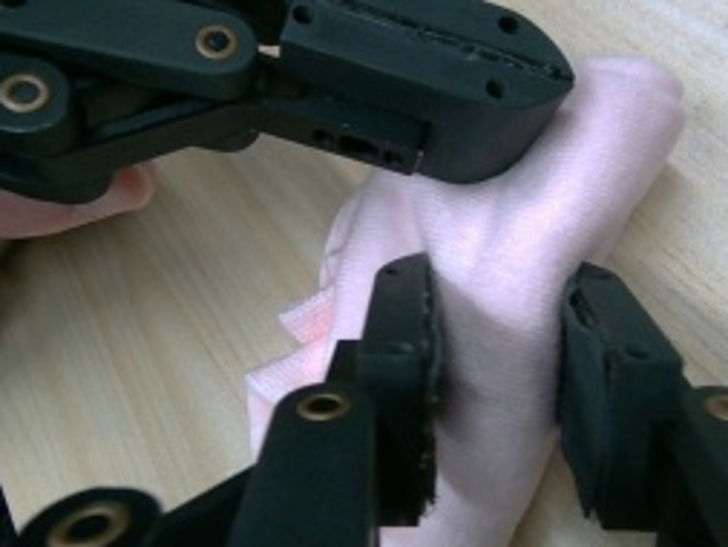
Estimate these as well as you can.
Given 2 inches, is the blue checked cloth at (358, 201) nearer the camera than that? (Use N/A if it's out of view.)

N/A

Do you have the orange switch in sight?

No.

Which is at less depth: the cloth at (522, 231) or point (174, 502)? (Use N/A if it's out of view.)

cloth at (522, 231)

